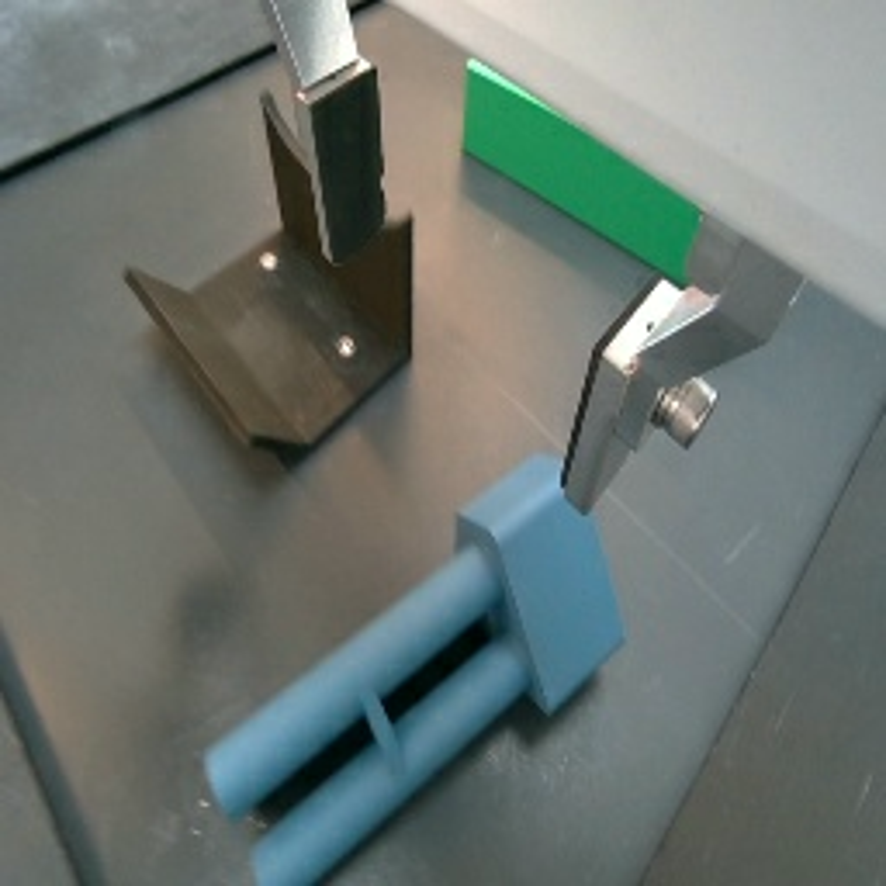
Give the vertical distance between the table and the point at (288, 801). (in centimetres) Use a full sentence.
Measured up from the table, the point at (288, 801) is at 0.0 centimeters.
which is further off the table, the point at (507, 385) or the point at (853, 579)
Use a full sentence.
Of the point at (507, 385) and the point at (853, 579), the point at (853, 579) is higher.
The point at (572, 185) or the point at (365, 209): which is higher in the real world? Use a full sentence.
The one that's higher is the point at (365, 209).
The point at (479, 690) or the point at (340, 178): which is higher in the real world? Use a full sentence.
The one that's higher is the point at (340, 178).
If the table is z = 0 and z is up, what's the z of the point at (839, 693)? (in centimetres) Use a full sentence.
The point at (839, 693) is 3.4 centimeters above the table.
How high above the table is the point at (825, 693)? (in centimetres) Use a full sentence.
The point at (825, 693) is 3.0 centimeters above the table.
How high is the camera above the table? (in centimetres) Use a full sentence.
The lens's height over the table is 23.5 centimeters.
